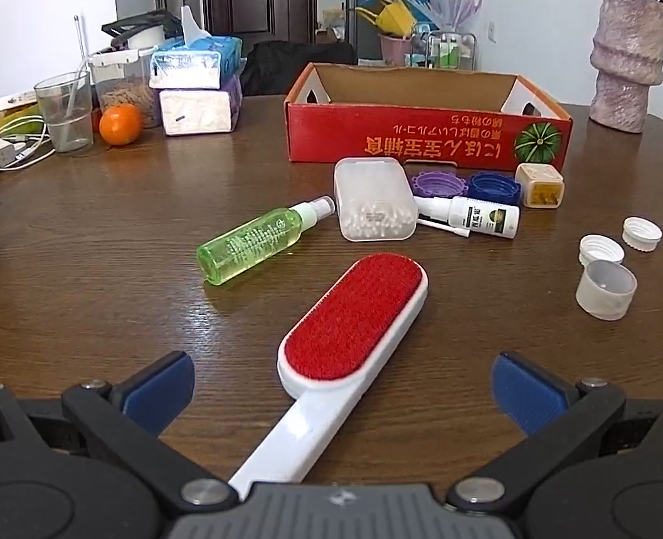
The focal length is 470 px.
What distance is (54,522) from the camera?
1.89 inches

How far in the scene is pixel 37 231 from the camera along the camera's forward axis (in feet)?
1.352

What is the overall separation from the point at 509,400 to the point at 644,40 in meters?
0.728

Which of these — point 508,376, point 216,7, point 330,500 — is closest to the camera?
point 330,500

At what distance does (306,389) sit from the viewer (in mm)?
239

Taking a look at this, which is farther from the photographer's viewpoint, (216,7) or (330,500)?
(216,7)

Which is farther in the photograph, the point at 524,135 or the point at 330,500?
the point at 524,135

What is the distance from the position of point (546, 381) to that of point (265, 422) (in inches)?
6.94

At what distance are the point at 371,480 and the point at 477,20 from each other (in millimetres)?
2269

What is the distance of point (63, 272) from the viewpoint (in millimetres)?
357

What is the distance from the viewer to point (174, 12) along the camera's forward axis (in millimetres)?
3463

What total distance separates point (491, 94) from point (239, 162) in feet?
1.326

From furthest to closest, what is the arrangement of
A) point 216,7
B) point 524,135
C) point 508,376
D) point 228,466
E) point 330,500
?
point 216,7 → point 524,135 → point 228,466 → point 508,376 → point 330,500

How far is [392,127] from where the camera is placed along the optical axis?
0.483 meters

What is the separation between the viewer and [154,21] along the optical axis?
0.571 metres

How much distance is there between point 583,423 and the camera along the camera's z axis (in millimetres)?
77

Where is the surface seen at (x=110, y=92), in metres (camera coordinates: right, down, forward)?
(-0.328, -0.255, 0.603)

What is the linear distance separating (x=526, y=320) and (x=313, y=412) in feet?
0.553

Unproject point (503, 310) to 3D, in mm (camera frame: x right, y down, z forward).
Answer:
(122, 30, 318)

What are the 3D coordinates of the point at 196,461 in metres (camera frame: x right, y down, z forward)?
(-0.071, 0.101, 0.225)

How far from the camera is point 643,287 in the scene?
1.080 ft

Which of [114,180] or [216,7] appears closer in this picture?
[114,180]

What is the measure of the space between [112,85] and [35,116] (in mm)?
150
